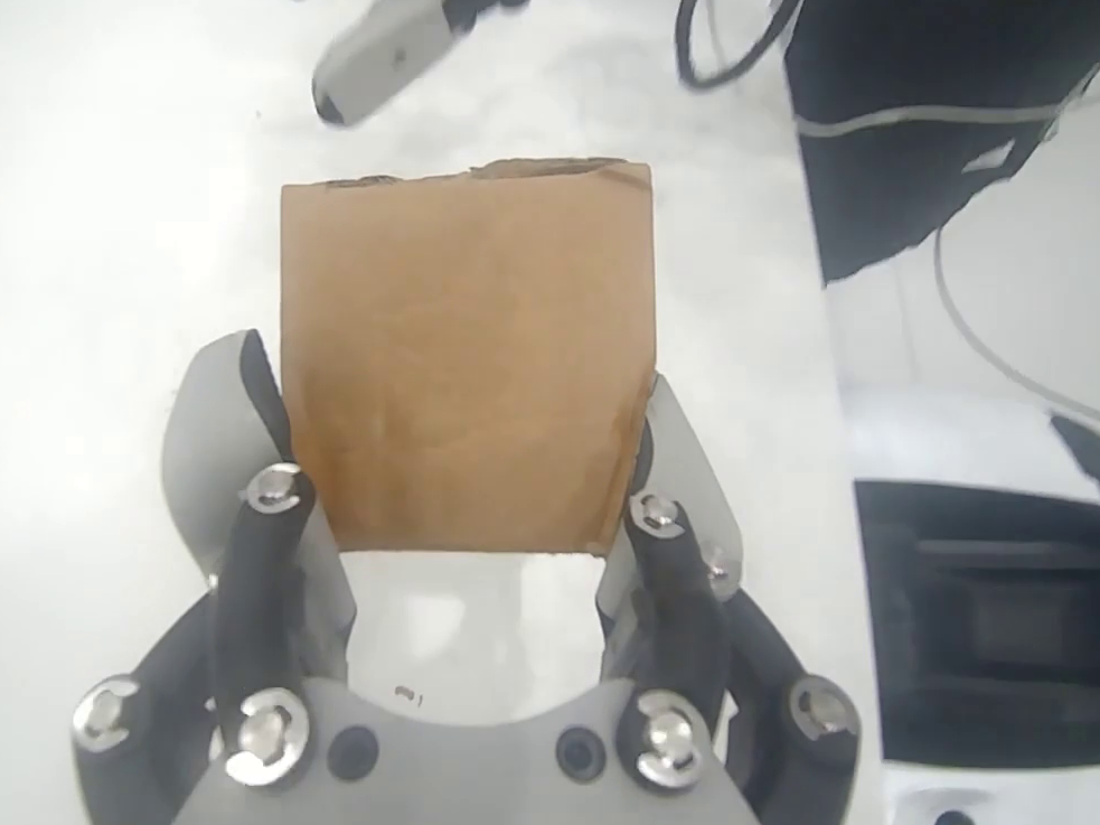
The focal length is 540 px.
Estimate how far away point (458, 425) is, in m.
0.105
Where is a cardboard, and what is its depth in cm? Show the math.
Pixel: (468, 327)
Edge pixels: (467, 172), (467, 549)
Size in the image = 549 − 172 = 377 px
Real size ≈ 7.6 cm
Distance = focal length × real size ÷ size in the image = 540 × 7.6 ÷ 377 = 10.9 cm
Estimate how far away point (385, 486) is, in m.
0.105
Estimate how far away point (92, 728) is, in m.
0.069
